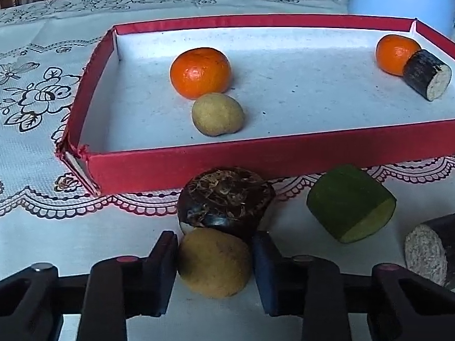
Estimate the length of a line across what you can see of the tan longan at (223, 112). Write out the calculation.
True size ≈ 3.2 cm
Endpoints: (191, 118), (242, 109)
Size in the image = √((242 − 191)² + (118 − 109)²) = 52 px
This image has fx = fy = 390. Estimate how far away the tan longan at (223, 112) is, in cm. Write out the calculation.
Distance from the camera = focal length × true size / size in the image = 390 × 3.2 / 52 = 24.0 cm
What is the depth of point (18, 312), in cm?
6.9
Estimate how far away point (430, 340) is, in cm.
5.8
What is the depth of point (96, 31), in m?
0.425
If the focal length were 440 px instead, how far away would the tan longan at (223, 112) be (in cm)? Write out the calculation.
Distance from the camera = focal length × true size / size in the image = 440 × 3.2 / 52 = 27.1 cm
